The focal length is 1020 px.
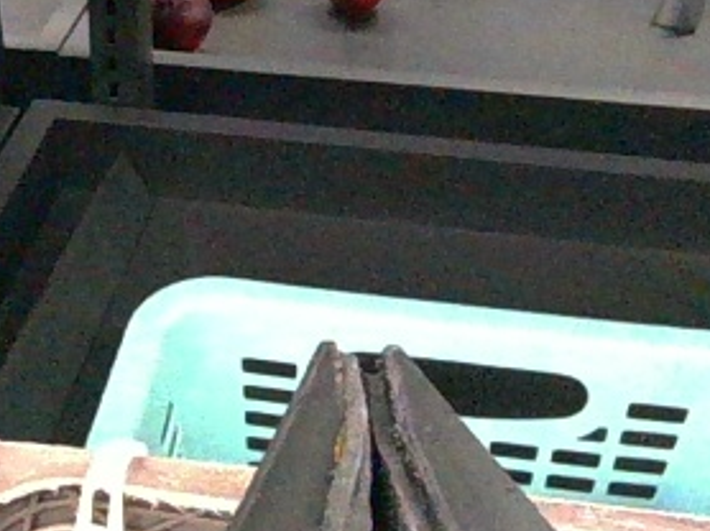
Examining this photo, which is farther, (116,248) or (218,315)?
(116,248)

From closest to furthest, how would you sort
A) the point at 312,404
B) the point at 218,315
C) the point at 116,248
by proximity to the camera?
the point at 312,404 < the point at 218,315 < the point at 116,248

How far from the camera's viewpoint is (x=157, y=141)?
815 millimetres

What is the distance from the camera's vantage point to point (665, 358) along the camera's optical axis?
440 mm

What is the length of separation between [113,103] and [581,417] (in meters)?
0.52

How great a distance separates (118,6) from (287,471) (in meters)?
0.75

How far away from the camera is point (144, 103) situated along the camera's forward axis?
2.717ft

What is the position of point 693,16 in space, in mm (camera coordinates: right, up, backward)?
(399, 296, -1219)

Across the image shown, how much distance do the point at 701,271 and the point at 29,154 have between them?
52.3cm

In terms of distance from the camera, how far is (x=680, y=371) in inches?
17.37

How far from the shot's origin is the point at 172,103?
3.040ft

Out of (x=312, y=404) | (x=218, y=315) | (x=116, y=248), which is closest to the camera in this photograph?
(x=312, y=404)

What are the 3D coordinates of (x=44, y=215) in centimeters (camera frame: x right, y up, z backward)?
(-24.4, 3.9, -78.5)

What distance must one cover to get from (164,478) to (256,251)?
22.41 inches

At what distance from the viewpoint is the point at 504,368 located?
462 mm

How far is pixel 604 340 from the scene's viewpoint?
0.44 meters

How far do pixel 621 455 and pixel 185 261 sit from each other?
0.40m

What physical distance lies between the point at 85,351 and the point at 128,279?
102 millimetres

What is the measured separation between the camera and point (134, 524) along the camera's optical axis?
22.7 cm

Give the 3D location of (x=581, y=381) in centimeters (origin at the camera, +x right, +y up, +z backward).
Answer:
(9.8, -5.0, -46.4)

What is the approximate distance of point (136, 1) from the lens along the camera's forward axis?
30.22 inches

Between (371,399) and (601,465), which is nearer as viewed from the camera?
(371,399)
